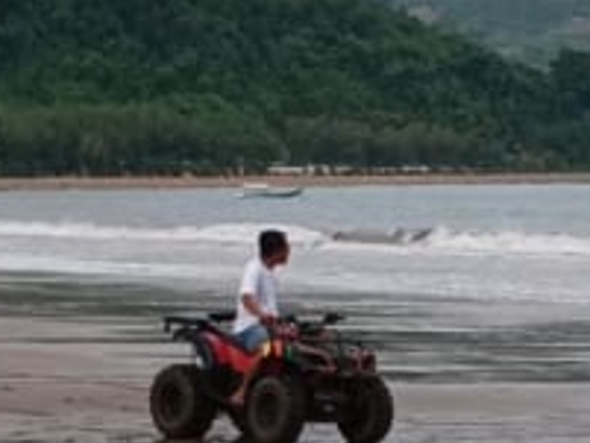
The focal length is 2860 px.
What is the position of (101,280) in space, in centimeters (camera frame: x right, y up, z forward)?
(-331, -101, 4912)

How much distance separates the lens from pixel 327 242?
7841 cm

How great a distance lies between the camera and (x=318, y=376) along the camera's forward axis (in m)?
17.9

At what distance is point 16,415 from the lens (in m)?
20.8

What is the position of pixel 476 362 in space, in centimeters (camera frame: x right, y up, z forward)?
(174, -135, 2730)

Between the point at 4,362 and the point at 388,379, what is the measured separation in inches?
160

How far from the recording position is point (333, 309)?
38366 millimetres

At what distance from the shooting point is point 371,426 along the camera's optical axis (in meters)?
17.8

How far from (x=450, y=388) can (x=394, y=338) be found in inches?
306

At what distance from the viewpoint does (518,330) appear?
33.3 meters

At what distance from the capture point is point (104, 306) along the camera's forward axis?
39.1 metres

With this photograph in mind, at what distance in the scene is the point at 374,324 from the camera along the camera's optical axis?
35.0 m

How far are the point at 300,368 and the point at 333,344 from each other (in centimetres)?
42

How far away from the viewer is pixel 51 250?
66904mm

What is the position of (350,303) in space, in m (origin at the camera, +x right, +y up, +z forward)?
(0.80, -1.18, 40.89)
